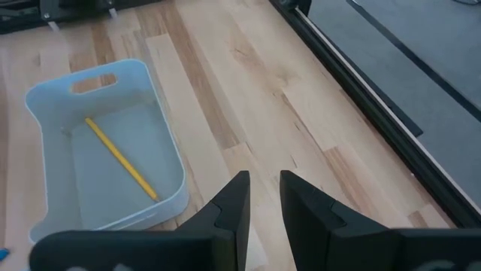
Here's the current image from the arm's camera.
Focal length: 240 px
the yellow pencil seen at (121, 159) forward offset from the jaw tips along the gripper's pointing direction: 191 mm
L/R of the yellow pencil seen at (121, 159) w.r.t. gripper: left
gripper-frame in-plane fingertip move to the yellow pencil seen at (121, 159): 168 mm to the left; 83 mm down
